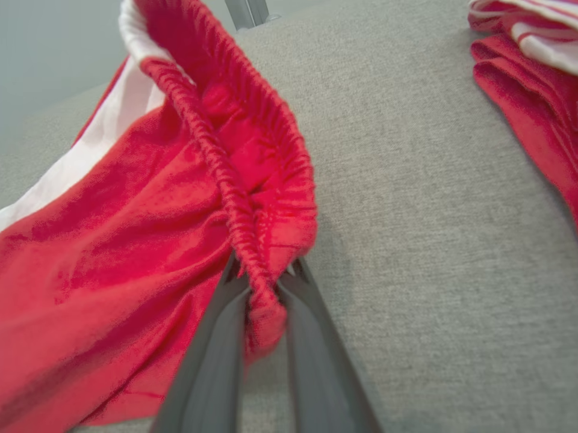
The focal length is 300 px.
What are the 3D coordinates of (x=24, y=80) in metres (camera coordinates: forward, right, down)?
(0.573, -0.580, -0.302)

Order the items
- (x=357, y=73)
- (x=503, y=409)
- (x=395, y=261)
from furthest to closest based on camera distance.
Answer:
(x=357, y=73) → (x=395, y=261) → (x=503, y=409)

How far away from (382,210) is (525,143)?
64mm

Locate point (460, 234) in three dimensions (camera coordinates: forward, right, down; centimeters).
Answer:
(12.1, 6.5, 0.7)

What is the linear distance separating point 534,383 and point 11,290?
0.745 feet

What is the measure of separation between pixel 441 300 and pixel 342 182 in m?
0.064

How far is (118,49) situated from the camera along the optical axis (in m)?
0.558

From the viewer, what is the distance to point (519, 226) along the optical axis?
118 millimetres

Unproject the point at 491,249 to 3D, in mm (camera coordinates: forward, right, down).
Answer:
(116, 74, 12)

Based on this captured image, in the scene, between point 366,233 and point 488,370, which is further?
point 366,233

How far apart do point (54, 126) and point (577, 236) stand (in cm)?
39.1

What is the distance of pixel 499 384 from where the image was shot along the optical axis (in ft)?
0.316

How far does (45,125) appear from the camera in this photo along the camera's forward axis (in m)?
0.288

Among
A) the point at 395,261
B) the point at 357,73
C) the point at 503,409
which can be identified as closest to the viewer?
the point at 503,409

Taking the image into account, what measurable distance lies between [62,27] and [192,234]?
657mm

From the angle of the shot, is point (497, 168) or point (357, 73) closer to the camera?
point (497, 168)

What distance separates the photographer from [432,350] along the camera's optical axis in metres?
0.104

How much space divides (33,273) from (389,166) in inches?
7.48

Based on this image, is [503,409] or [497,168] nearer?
[503,409]

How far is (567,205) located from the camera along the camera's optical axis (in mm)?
117

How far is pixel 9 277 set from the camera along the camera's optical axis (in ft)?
0.470

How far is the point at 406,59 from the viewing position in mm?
183

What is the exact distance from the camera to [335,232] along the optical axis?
132 mm
